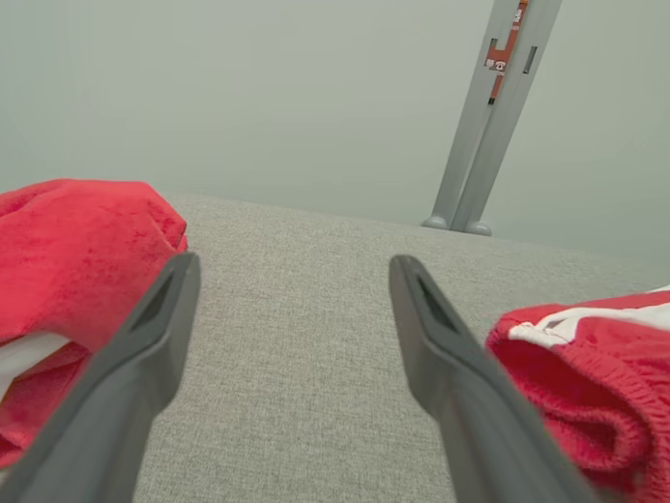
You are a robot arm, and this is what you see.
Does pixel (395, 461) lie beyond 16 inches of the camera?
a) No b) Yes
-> a
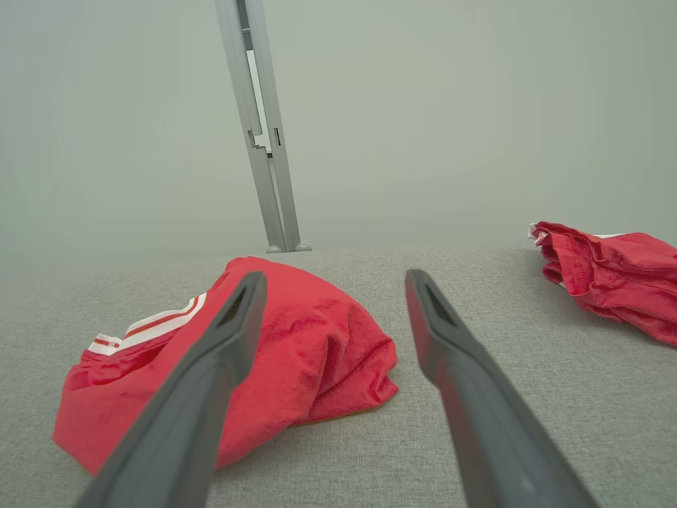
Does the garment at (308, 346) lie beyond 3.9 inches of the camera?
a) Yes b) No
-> a
